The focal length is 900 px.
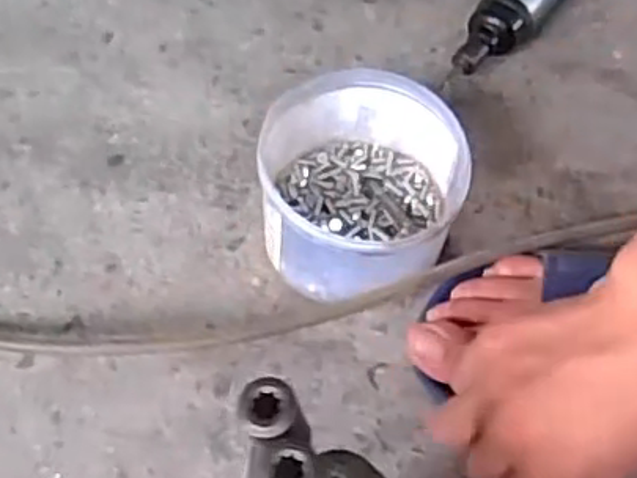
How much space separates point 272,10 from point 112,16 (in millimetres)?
119

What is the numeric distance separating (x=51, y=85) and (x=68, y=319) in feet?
0.606

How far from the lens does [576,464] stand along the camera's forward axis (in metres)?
0.408

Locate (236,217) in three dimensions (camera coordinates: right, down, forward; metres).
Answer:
(-0.052, -0.014, 0.568)

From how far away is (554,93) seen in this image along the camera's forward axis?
2.050ft

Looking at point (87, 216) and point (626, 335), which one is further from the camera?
point (87, 216)

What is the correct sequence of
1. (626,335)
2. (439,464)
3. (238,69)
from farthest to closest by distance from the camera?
(238,69) > (439,464) > (626,335)

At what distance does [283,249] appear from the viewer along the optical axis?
537 mm

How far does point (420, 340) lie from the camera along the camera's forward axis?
1.588 ft

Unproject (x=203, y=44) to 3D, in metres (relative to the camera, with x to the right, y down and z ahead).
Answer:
(-0.083, -0.141, 0.638)

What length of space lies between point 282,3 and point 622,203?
278 millimetres

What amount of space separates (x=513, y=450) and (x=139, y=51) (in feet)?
1.260

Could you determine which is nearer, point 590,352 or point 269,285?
point 590,352

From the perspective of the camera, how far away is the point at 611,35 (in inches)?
25.70

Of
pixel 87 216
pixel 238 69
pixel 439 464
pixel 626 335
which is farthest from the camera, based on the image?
pixel 238 69

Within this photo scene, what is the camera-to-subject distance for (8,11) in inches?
25.68

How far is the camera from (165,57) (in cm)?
63.2

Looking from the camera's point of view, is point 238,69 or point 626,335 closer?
point 626,335

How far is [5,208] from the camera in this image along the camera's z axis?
22.24 inches

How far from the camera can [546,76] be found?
0.631 metres

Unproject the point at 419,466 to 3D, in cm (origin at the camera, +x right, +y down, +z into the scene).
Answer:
(5.4, 12.1, 49.7)

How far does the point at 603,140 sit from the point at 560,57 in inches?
2.91

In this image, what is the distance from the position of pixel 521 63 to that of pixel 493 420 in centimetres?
30.9
